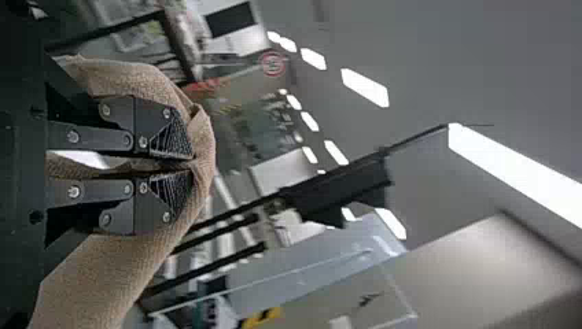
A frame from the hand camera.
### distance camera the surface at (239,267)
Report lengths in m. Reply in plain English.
2.73 m from the camera.

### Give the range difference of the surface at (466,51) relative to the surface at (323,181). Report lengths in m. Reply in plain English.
0.41 m.

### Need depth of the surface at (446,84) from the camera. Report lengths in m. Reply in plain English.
It's roughly 2.86 m from the lens.

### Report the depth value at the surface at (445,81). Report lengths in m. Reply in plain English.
About 2.86 m from the camera.

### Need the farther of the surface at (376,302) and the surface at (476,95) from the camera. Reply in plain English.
the surface at (476,95)

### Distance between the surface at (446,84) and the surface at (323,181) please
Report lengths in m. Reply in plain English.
approx 1.73 m

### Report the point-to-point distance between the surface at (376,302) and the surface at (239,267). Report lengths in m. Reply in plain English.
1.28 m or so.

